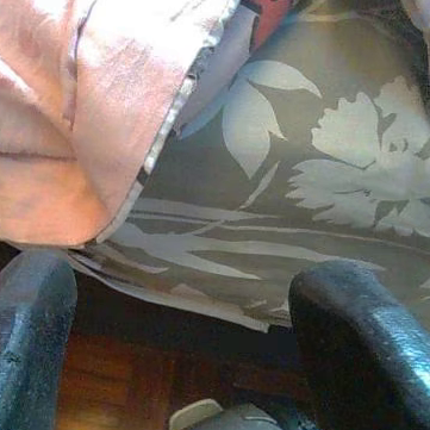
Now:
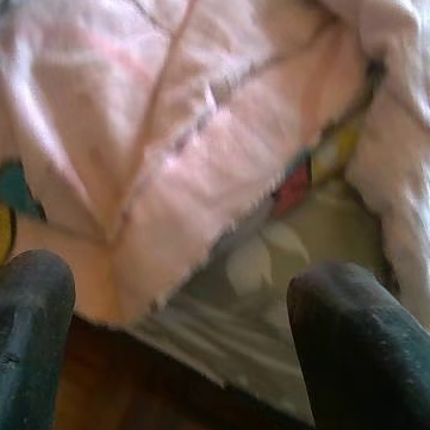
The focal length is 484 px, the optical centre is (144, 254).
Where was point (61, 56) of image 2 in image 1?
out of view
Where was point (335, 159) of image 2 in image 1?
out of view
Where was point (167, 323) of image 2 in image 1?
[178, 269]
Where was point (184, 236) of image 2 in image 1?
[151, 65]
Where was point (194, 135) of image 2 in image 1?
out of view
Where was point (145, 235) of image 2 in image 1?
[103, 79]
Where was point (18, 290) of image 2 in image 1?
on the gripper
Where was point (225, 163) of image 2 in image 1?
out of view
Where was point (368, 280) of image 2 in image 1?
on the gripper
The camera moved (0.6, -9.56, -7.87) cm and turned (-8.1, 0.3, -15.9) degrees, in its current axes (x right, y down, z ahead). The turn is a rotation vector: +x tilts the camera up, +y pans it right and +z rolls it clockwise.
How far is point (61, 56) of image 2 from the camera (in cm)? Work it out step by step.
In image 1: out of view, so can't triangulate
Depth ≈ 31.2 cm
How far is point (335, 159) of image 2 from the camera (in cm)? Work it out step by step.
In image 1: out of view, so can't triangulate
Depth ≈ 28.5 cm
